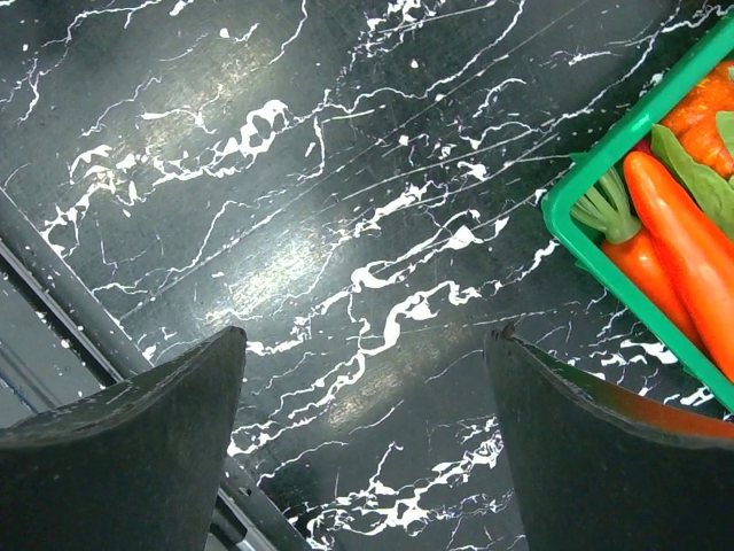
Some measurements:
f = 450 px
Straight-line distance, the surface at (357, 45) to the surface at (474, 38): 7.7 cm.
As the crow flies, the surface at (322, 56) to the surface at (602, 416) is 28.8 cm.
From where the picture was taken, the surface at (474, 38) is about 29.3 cm away.
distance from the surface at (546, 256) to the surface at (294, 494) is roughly 28.5 cm
